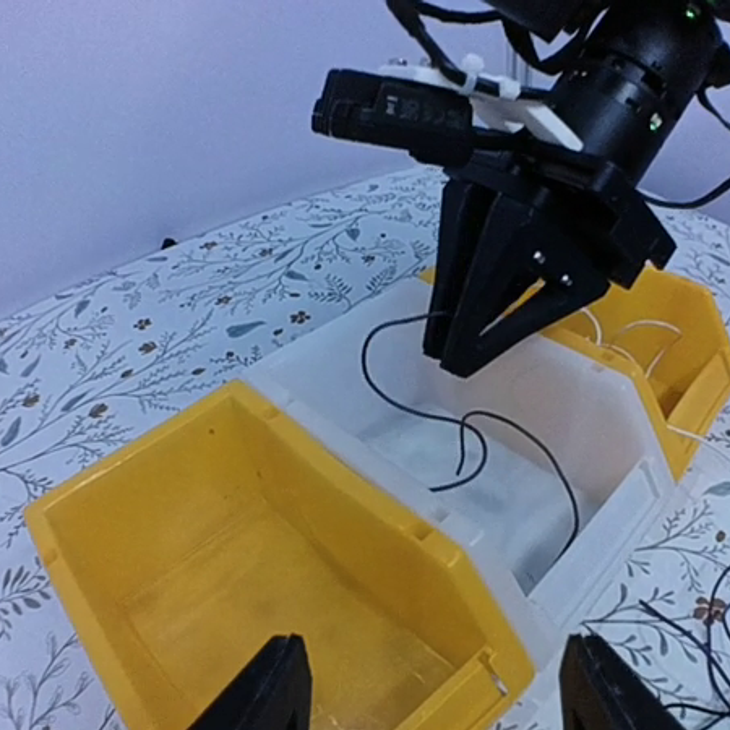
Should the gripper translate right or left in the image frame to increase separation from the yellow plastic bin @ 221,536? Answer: Right.
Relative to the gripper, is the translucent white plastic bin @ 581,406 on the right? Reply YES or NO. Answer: YES.
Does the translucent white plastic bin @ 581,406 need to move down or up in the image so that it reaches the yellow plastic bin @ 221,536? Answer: Down.
